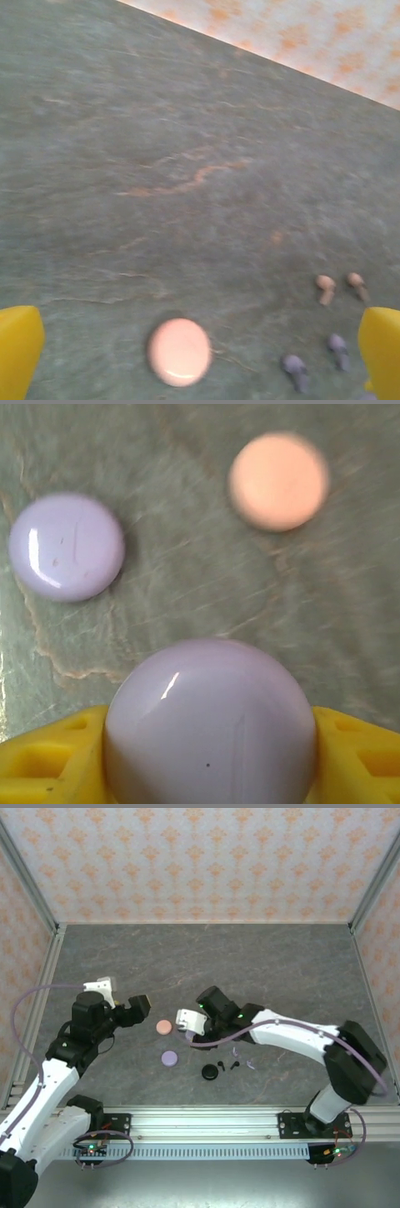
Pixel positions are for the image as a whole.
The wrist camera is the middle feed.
Jaw opening for the lavender disc @ x=66, y=547? [inches] Answer: 1.9 inches
What's the camera depth reading for the lavender disc @ x=66, y=547? [inches] Answer: 6.1 inches
Depth reading at the round lavender case @ x=211, y=728? [inches] Answer: 2.9 inches
